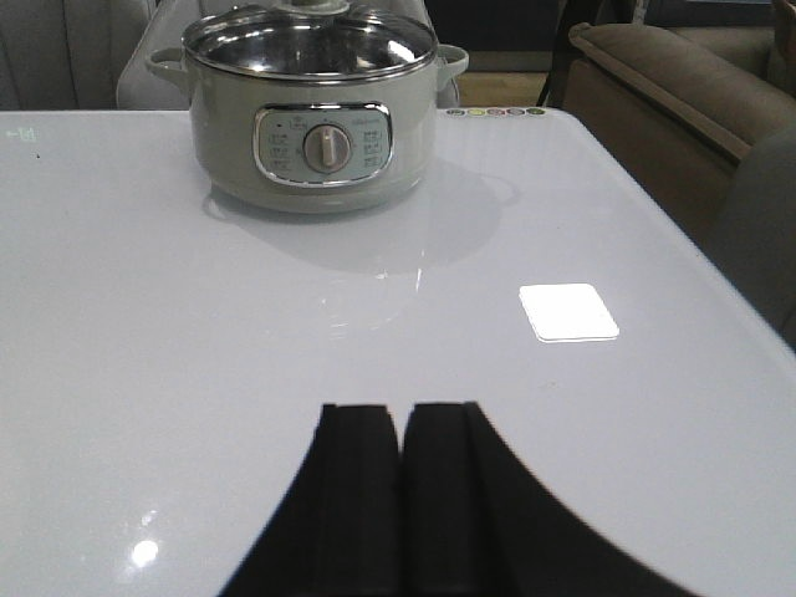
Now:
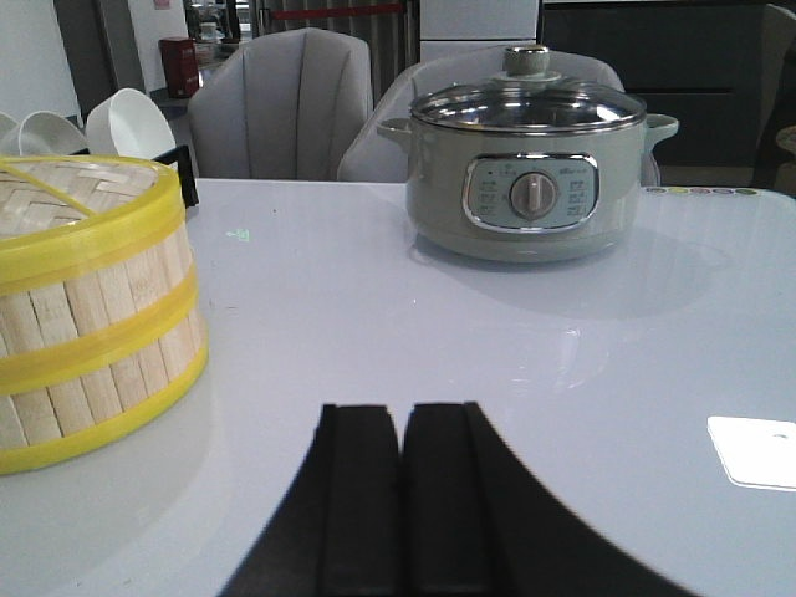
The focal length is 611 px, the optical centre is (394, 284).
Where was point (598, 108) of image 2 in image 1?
[392, 44]
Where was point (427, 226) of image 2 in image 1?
[220, 178]
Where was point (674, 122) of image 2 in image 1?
[465, 56]
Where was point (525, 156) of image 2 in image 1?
[315, 106]
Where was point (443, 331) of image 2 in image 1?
[244, 307]
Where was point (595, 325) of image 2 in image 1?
[397, 282]
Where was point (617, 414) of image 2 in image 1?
[415, 385]
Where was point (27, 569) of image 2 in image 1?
out of view
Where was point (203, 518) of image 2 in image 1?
out of view
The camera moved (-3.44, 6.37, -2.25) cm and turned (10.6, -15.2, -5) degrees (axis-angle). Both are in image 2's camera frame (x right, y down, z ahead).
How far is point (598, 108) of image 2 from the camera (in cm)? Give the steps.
Same point in image 1: (392, 44)
Lens distortion: small
With the camera's turn undone = (392, 44) rotated by (-10.6, 15.2, 5) degrees = (570, 169)
Disparity in y = 169 - 108 = 61 px
Pixels from centre = 169 - 284 = -115 px
Depth = (focal length * move down - pixels from centre * move ahead) / disparity = (611 * 6.37 - (-115) * (-2.25)) / 61 = (3892.07 - 258.75) / 61 = 3633.32 / 61 = 59.6 cm
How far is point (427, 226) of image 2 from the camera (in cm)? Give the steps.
Same point in image 1: (220, 178)
Lens distortion: small
With the camera's turn undone = (220, 178) rotated by (-10.6, 15.2, 5) degrees = (393, 287)
Disparity in y = 287 - 226 = 61 px
Pixels from centre = 287 - 284 = 3 px
Depth = (focal length * move down - pixels from centre * move ahead) / disparity = (611 * 6.37 - 3 * (-2.25)) / 61 = (3892.07 - (-6.75)) / 61 = 3898.82 / 61 = 63.9 cm
